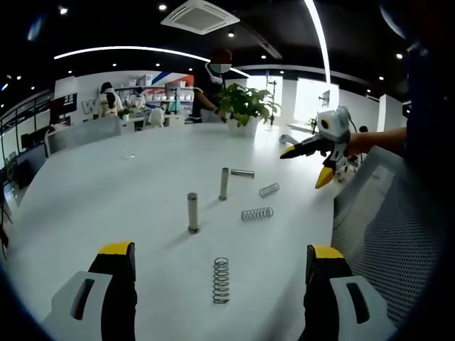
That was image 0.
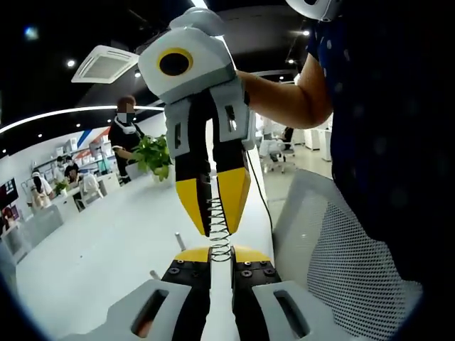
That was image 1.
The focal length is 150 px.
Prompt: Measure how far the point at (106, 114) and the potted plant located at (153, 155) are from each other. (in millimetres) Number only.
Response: 5090

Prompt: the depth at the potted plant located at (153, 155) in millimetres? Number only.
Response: 750

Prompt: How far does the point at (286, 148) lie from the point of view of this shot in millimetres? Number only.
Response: 3142

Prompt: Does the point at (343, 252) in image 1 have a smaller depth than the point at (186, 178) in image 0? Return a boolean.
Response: true

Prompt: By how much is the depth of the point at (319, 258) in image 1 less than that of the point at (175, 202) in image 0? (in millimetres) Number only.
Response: 83

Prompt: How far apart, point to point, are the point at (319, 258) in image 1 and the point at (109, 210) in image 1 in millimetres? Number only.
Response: 948

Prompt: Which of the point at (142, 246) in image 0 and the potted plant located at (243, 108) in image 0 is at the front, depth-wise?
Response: point at (142, 246) in image 0

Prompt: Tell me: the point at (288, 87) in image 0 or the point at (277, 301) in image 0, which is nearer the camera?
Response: point at (277, 301) in image 0

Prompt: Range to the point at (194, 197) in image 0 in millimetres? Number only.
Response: 172

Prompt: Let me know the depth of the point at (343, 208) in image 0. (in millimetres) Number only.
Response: 241

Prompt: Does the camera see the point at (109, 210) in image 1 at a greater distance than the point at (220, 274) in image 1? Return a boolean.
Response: true

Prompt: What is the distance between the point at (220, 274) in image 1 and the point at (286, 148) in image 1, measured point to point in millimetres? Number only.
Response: 3300

